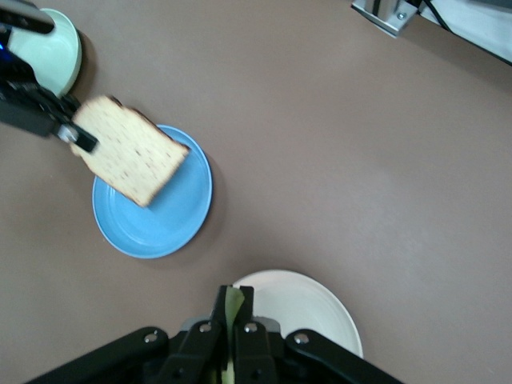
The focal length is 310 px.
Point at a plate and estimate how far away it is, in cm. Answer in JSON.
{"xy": [154, 231], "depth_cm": 46.2}
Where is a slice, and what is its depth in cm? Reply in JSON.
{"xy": [136, 158], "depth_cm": 41.1}
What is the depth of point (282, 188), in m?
0.43
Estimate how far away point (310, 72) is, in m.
0.45
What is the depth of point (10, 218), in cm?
53.8
